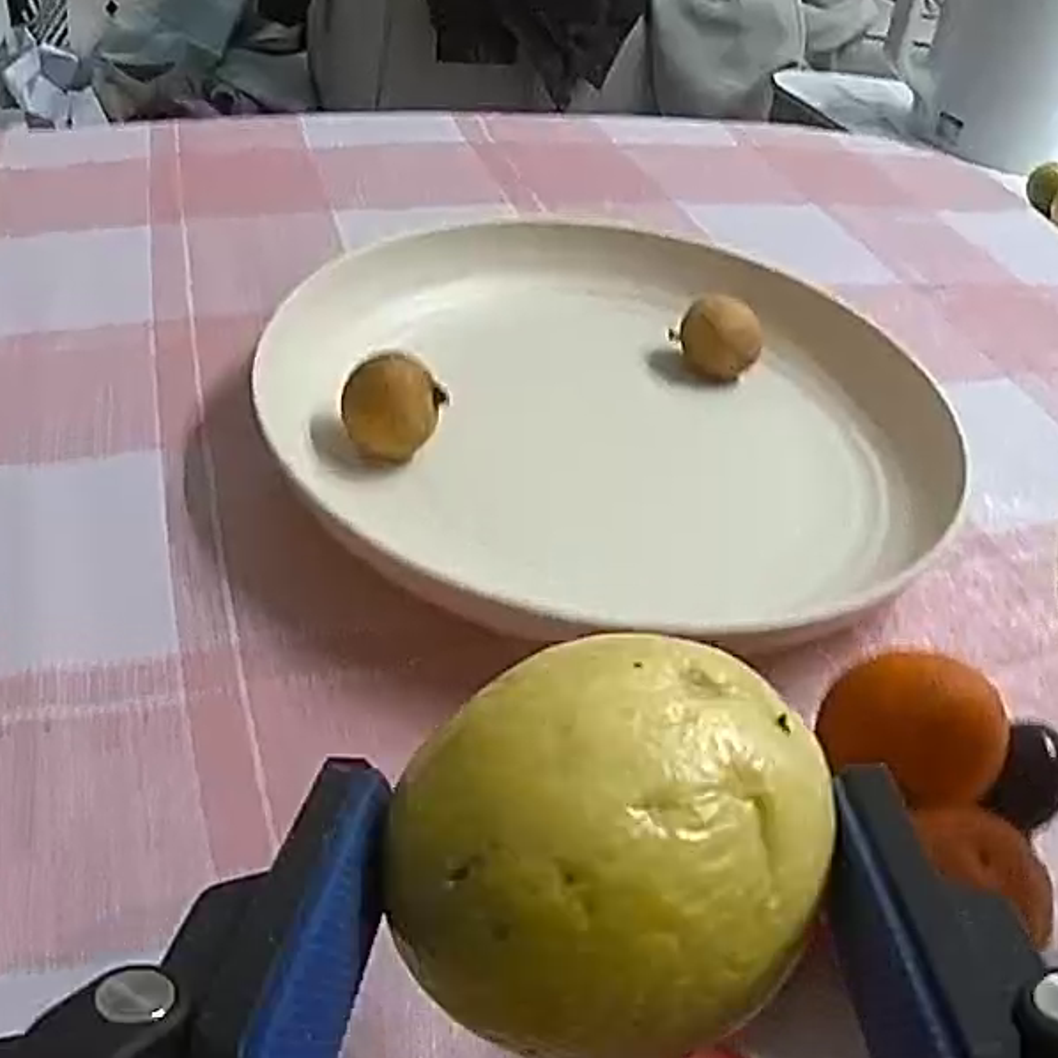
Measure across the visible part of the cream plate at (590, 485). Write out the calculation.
Actual size: about 19.5 cm
Edges: (257, 416), (964, 445)
Size in pixels = sqrt((964 - 257)^2 + (445 - 416)^2) = 708 px
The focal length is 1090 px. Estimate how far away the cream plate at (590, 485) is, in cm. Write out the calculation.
Distance from the camera = focal length * actual size / size in pixels = 1090 * 19.5 / 708 = 30.0 cm
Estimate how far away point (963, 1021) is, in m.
0.077
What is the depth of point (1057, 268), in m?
0.497
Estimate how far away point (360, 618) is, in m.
0.248
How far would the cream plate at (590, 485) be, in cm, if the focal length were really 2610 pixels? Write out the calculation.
Distance from the camera = focal length * actual size / size in pixels = 2610 * 19.5 / 708 = 71.9 cm
